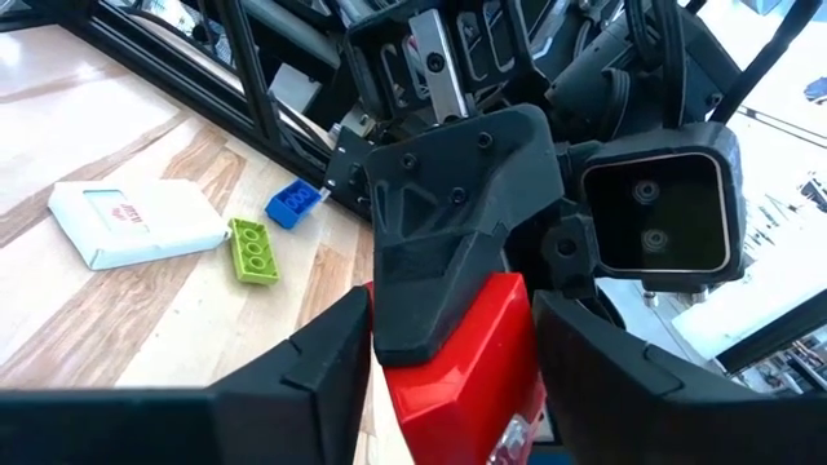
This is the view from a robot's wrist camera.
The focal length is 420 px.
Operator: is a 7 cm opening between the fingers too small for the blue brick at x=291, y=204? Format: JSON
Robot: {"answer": false}
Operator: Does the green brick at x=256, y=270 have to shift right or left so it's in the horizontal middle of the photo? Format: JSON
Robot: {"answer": "right"}
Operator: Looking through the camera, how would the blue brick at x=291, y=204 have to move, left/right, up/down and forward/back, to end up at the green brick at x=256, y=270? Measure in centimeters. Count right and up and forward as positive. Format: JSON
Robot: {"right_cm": -0.4, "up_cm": -5.9, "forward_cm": -8.4}
